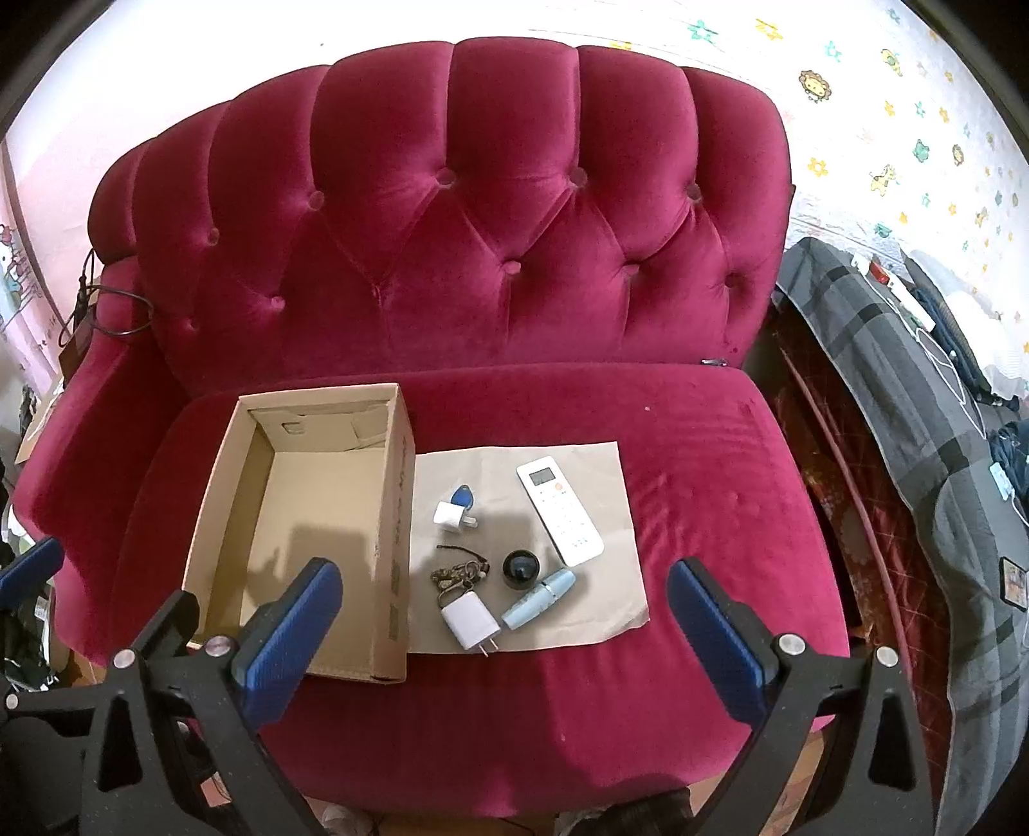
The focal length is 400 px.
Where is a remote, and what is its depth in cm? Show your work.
Position in the image: (560, 510)
Opposite edges: (540, 520), (579, 500)
Apparent size = sqrt((579 - 540)^2 + (520 - 500)^2) = 44 px
Actual size: about 5.1 cm
Depth = focal length * actual size / apparent size = 400 * 5.1 / 44 = 46.4 cm
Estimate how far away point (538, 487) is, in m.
0.46
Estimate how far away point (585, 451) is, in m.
0.50
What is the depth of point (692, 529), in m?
0.45
